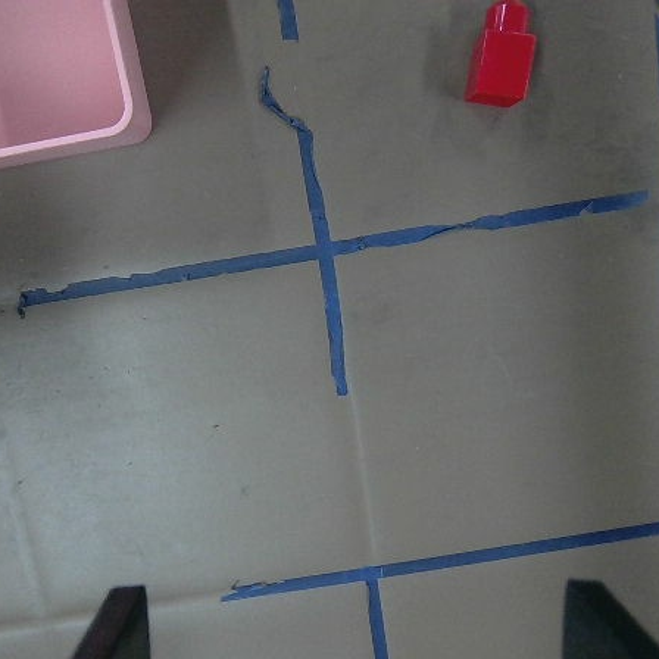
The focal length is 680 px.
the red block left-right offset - Right 10.8 centimeters.
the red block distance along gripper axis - 27.5 centimeters.
